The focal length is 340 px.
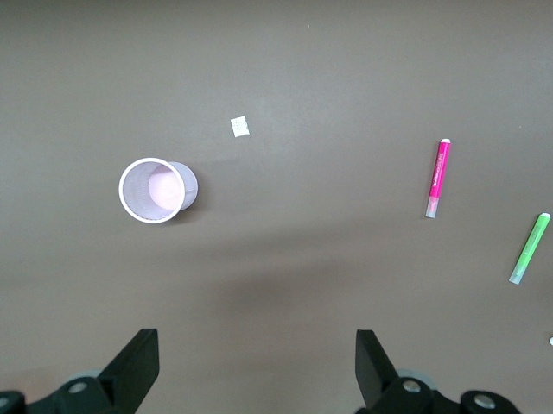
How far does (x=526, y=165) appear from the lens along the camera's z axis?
0.557 m

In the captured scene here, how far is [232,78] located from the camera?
529 millimetres

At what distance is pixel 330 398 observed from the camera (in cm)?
60.5

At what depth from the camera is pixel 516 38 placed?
1.737 ft

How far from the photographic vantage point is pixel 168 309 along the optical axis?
0.576 m

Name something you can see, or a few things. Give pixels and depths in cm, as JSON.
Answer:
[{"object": "small white scrap", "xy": [240, 127], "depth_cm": 53.9}]

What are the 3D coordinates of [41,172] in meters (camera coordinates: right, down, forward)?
(-0.386, -0.062, 0.540)

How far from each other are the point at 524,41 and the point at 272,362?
0.678 metres

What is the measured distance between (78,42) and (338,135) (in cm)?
43.3

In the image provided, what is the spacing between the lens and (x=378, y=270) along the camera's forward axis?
1.887ft

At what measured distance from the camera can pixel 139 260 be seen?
56.4 centimetres

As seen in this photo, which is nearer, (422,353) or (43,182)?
(43,182)

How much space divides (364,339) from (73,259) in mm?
569

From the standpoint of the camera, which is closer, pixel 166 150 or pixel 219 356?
pixel 166 150

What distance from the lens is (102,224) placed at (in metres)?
0.554

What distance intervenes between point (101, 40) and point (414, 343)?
727 millimetres

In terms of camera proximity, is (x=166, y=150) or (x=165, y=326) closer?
(x=166, y=150)

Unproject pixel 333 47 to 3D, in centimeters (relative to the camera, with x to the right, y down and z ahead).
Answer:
(8.6, -25.8, 52.6)
